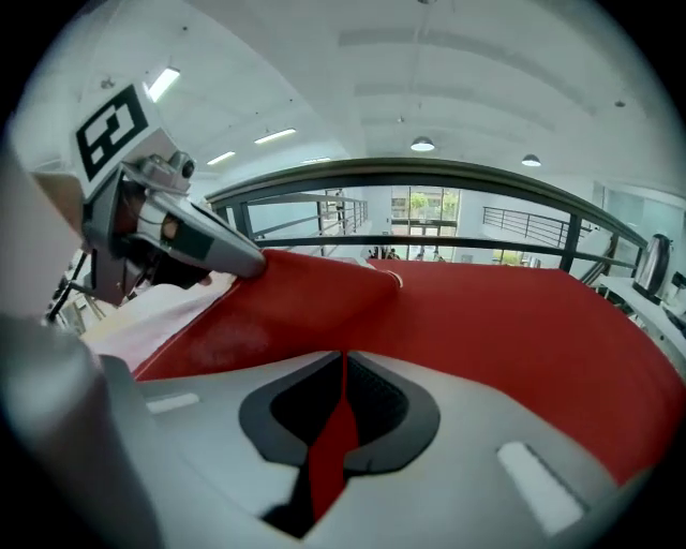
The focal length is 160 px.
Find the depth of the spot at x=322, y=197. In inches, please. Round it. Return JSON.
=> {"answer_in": 73}
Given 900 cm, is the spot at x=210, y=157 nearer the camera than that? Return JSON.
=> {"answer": true}
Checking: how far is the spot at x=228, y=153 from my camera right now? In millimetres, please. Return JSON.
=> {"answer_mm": 4050}
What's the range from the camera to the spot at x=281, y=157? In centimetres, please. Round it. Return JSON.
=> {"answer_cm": 455}
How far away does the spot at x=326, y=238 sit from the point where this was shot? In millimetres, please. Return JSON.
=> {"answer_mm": 548}
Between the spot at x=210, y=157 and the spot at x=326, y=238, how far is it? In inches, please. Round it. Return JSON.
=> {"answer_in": 301}
